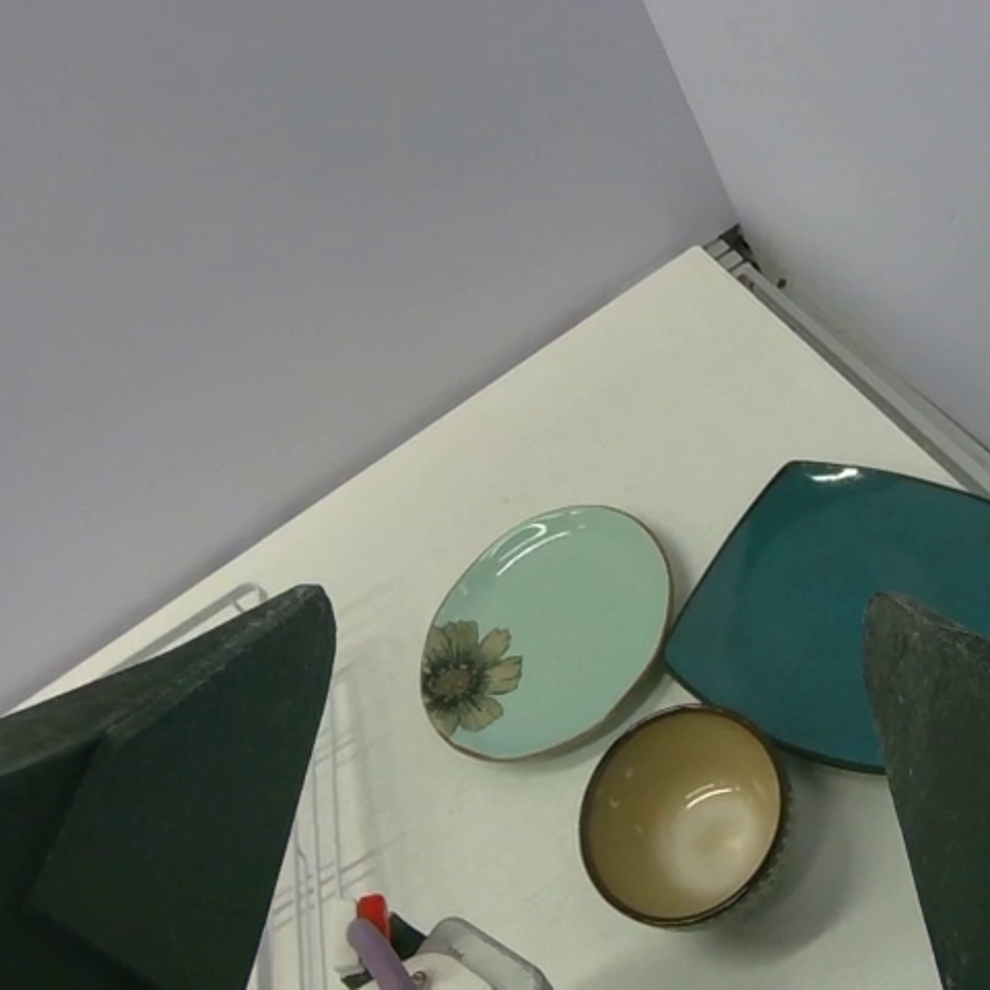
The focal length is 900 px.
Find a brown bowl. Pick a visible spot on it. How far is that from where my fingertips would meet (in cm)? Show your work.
Where the fingertips would meet: at (593, 604), depth: about 14.9 cm
Brown bowl: at (681, 830), depth: about 48.6 cm
Ahead = object depth - fingertip depth = 48.6 - 14.9 = 33.7 cm
Right of the fingertips: about 4.1 cm
Down from the fingertips: about 16.5 cm
Straight-line distance = sqrt(ahead^2 + right^2 + down^2) = sqrt(33.7^2 + 4.1^2 + 16.5^2) = 37.7 cm
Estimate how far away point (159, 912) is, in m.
0.091
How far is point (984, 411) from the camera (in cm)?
58.6
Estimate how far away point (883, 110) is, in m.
0.478
